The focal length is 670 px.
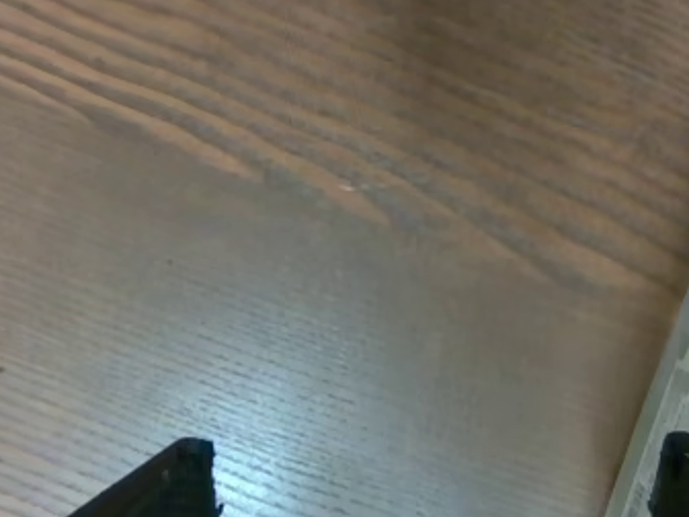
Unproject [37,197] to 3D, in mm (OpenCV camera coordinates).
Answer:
(-130, -26, 300)

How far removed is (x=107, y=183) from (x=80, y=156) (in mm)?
16

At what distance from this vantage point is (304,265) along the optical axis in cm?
29.6

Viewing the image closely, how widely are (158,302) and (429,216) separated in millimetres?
123

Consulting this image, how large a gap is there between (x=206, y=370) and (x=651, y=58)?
0.242 metres

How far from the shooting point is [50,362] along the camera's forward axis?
11.93 inches

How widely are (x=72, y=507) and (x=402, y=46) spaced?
25.0cm

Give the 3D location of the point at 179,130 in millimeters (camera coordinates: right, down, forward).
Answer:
(-70, -56, 296)

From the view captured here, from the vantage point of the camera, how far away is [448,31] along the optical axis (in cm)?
28.8

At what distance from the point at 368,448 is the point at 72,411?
129mm

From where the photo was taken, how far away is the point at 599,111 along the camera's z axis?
0.942 ft

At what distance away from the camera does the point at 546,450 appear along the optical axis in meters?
0.296

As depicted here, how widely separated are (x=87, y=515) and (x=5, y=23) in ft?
0.906

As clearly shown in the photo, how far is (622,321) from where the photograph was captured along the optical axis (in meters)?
0.291

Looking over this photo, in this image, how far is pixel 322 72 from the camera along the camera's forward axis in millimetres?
292

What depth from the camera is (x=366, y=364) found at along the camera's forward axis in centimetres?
29.7

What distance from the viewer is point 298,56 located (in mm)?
292

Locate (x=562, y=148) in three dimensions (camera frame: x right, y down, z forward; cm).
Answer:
(9.8, -4.9, 28.9)
